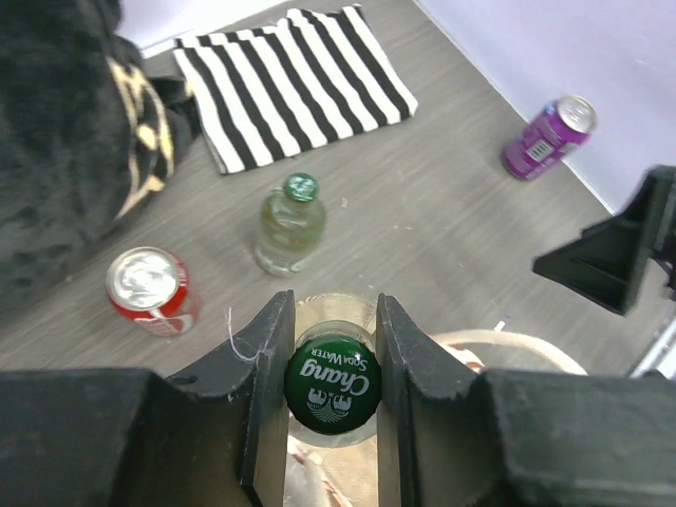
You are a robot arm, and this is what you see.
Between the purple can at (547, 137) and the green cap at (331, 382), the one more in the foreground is the green cap.
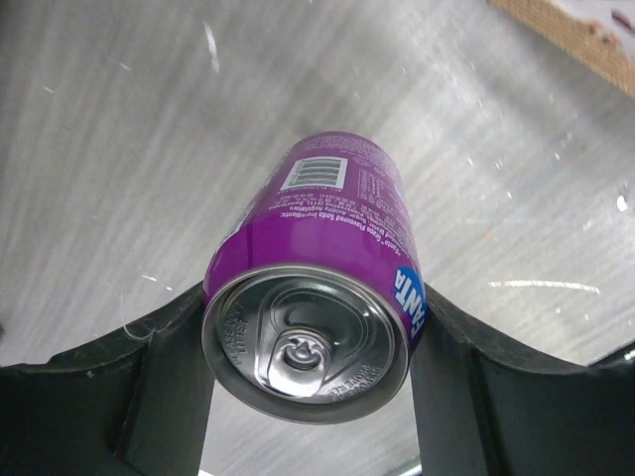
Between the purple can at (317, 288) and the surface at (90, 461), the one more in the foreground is the surface at (90, 461).
